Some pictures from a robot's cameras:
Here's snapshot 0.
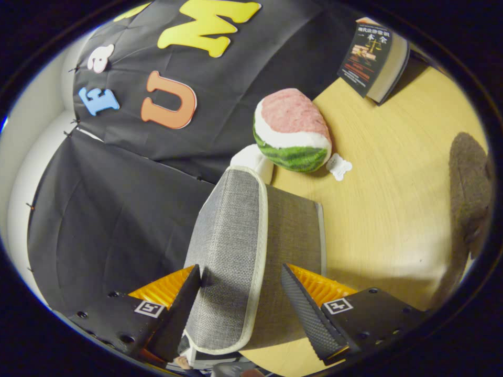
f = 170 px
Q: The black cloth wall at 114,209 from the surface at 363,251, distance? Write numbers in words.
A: one hundred sixteen centimetres
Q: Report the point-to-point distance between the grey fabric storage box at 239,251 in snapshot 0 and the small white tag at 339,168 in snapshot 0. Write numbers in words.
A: twenty-four centimetres
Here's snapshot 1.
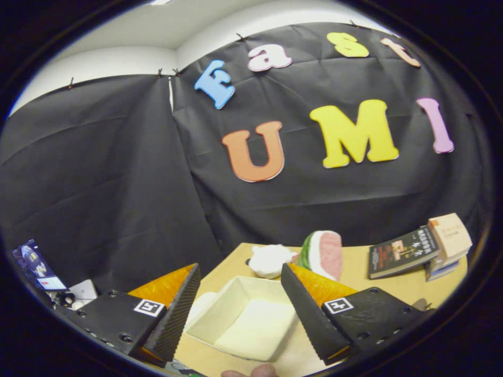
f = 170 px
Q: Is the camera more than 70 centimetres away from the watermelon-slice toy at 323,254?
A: nope
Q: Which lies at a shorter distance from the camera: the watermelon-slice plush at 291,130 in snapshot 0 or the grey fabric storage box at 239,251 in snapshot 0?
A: the grey fabric storage box
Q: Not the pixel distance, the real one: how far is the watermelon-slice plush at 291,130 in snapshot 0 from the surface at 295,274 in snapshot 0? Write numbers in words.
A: twenty-five centimetres
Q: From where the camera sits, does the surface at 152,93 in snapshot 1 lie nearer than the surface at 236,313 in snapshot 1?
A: nope
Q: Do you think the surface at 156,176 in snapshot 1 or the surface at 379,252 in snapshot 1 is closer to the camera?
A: the surface at 379,252 in snapshot 1
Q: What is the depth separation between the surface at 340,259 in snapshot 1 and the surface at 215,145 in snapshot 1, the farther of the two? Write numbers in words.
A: fifty-one centimetres
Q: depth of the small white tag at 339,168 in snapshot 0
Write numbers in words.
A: twenty-seven centimetres
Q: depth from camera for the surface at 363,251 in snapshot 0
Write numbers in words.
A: seventeen centimetres
